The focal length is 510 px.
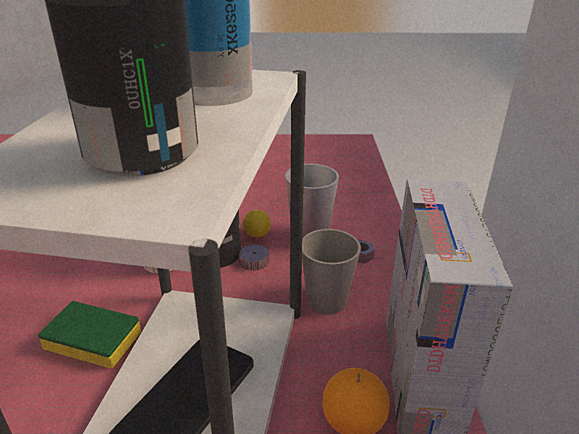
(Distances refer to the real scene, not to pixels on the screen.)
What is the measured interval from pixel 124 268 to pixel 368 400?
0.404 meters

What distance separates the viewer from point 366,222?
0.817 m

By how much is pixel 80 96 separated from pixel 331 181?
1.653 feet

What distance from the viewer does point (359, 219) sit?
2.703 feet

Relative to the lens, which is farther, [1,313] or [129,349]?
[1,313]

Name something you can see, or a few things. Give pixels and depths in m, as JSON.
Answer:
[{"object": "ball", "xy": [256, 223], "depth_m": 0.751}, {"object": "gear", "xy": [254, 257], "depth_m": 0.709}, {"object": "box", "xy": [442, 308], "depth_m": 0.393}, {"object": "cup", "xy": [328, 276], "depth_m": 0.593}]

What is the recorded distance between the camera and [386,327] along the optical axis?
2.009 ft

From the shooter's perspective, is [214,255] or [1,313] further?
[1,313]

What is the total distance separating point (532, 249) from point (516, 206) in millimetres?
110

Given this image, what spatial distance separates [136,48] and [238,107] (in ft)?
0.470

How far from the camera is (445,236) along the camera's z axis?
0.429m

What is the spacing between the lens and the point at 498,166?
1.153 metres

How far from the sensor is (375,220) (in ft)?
2.697

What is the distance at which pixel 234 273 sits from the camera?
70.5 cm

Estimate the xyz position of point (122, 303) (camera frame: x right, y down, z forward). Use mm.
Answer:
(-215, 111, 652)

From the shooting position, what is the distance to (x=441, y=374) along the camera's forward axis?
1.416 feet

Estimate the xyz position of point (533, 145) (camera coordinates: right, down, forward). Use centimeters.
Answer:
(47.8, -14.0, 99.3)
